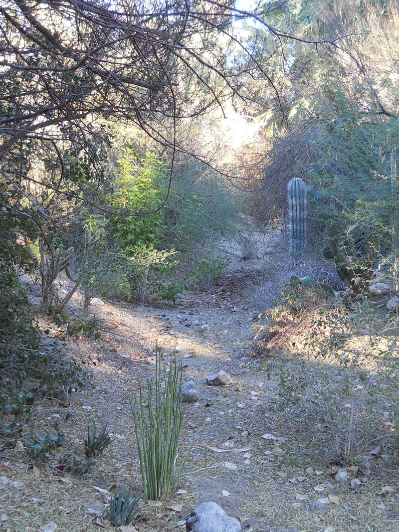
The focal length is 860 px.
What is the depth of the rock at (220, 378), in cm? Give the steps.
Edge pixels: (206, 381), (230, 376)
Actual size ≈ 20.4 cm
Size in the image = √((230 - 206)² + (381 - 376)²) = 25 px
Distance = focal length × actual size / size in the image = 860 × 20.4 / 25 = 701.8 cm
